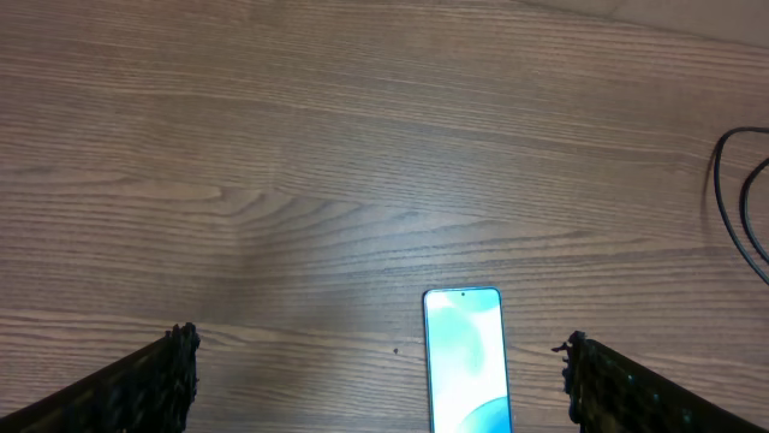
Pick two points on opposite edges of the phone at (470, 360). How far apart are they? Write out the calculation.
True size: about 7.5 cm
Edges: (427, 364), (505, 358)
Apparent size = sqrt((505 - 427)^2 + (364 - 358)^2) = 78 px
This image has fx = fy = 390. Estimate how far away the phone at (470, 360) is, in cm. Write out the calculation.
Depth = focal length * true size / apparent size = 390 * 7.5 / 78 = 37.5 cm
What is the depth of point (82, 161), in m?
0.35
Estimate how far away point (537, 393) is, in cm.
37.5
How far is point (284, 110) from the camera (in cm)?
38.4
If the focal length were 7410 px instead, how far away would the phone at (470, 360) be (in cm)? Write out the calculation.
Depth = focal length * true size / apparent size = 7410 * 7.5 / 78 = 712.5 cm
